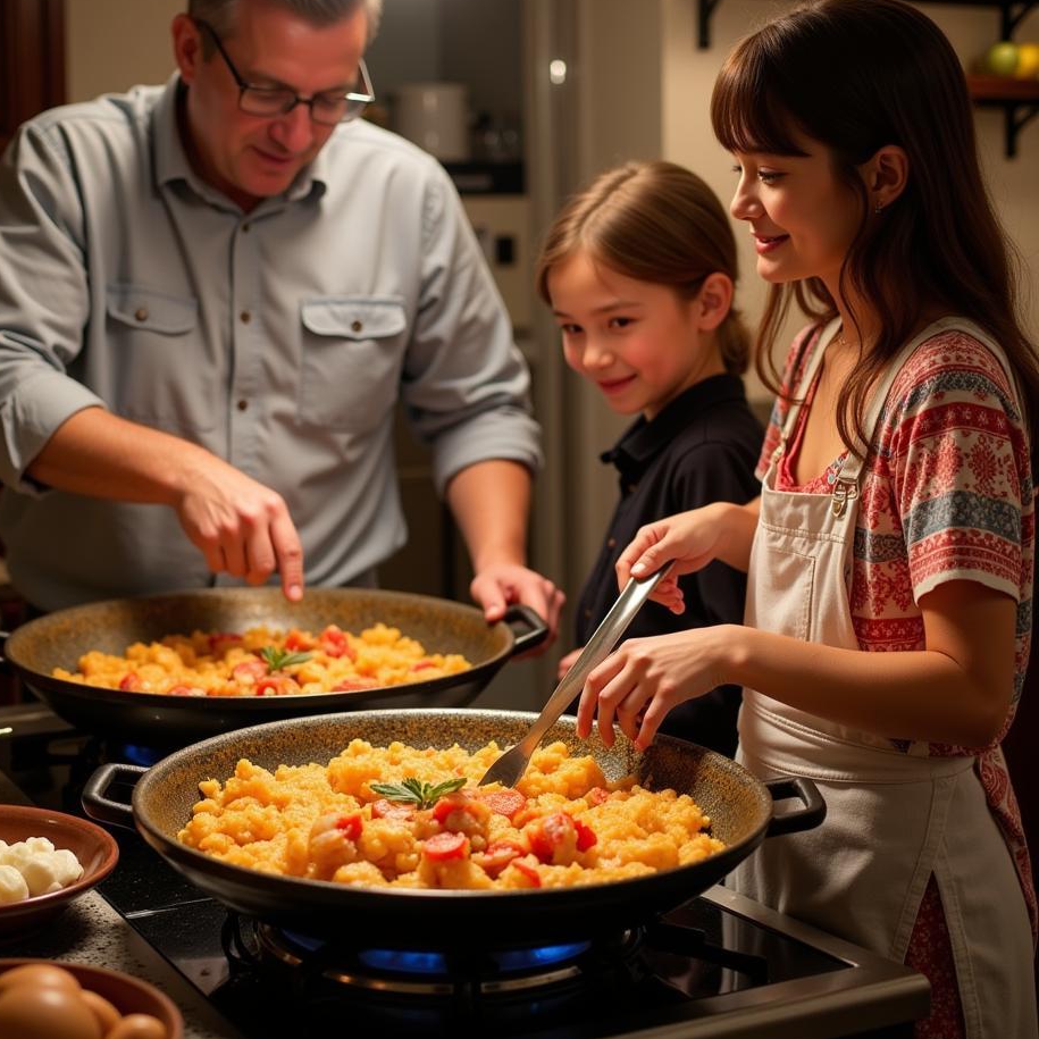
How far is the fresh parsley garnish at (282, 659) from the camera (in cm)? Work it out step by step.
Opposite edges: (260, 660), (312, 657)
Actual span: about 5.9 cm
Span in the image = sqrt((312 - 260)^2 + (660 - 657)^2) = 52 px
Focal length: about 1560 px
Distance from the camera = focal length * actual span / span in the image = 1560 * 5.9 / 52 = 177.0 cm
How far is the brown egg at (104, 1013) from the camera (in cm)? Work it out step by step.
Opposite edges: (82, 988), (108, 1035)
Actual span: about 3.3 cm
Span in the image = sqrt((108 - 82)^2 + (1035 - 988)^2) = 54 px
Distance from the camera = focal length * actual span / span in the image = 1560 * 3.3 / 54 = 95.3 cm
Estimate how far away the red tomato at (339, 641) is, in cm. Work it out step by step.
Opposite edges: (318, 639), (354, 639)
Actual span: about 4.4 cm
Span in the image = 354 - 318 = 36 px
Distance from the camera = focal length * actual span / span in the image = 1560 * 4.4 / 36 = 190.7 cm
